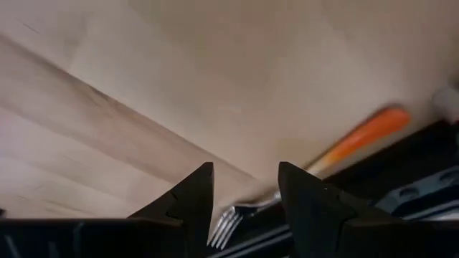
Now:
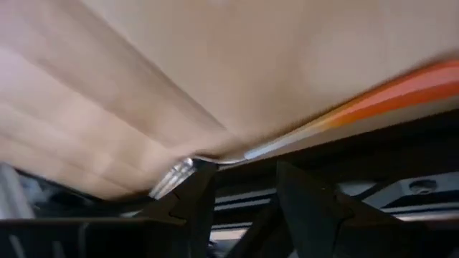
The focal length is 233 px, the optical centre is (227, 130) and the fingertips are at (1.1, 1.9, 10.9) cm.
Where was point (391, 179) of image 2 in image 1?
[384, 191]
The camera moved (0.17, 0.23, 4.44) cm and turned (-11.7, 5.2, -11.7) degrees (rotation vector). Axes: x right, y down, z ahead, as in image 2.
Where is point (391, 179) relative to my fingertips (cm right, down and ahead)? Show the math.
Same point in image 1: (384, 191)
Lens distortion: small
Without the rotation = (384, 191) rotated by (11.7, -5.2, 11.7) degrees = (340, 166)
Parallax in x = 340 - 391 = -51 px
Pixels from centre = 340 - 227 = 113 px
Depth = (focal length × move right - pixels from centre × move ahead) / parallax = (233 × 0.17 - 113 × 4.44) / (-51) = (39.61 - 501.72) / (-51) = -462.11 / (-51) = 9.1 cm
Right of the camera = (x - centre x) × depth / focal length = (391 - 227) × 9.1 / 233 = 6.4 cm
Down from the camera = (y - centre y) × depth / focal length = (179 - 130) × 9.1 / 233 = 1.9 cm
Offset = (right, down, depth) - fingertips = (6.4, 1.9, 9.1) - (1.1, 1.9, 10.9) = (5.3, 0.0, -1.8) cm
Between the fingers? no
